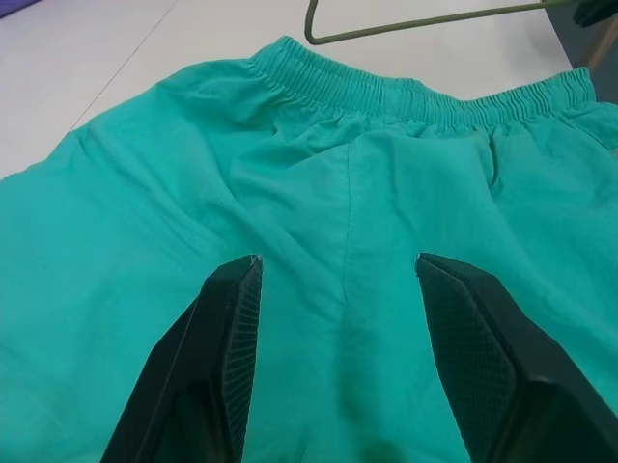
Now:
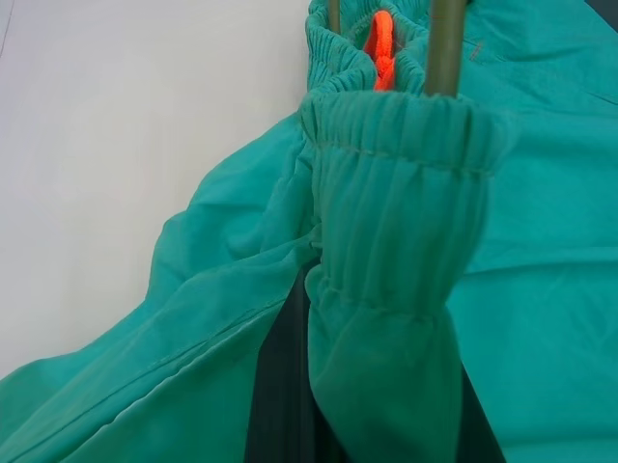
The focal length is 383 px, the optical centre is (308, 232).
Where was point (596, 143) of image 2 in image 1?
out of view
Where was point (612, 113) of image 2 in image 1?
out of view
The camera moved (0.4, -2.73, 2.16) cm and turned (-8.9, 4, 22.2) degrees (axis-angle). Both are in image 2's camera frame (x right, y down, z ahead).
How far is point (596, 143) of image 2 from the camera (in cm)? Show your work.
In image 1: out of view, so can't triangulate
Depth ≈ 16.4 cm
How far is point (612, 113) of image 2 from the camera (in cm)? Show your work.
In image 1: out of view, so can't triangulate
Depth ≈ 17.4 cm
